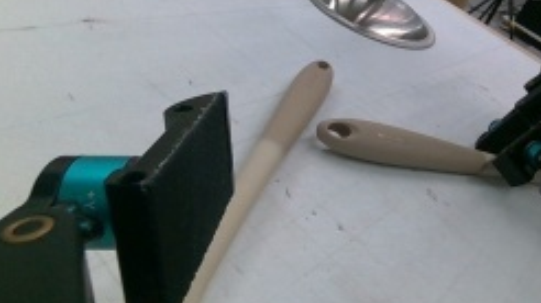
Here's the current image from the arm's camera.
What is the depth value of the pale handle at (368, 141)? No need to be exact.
28 centimetres
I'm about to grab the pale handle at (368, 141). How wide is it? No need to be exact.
2 centimetres
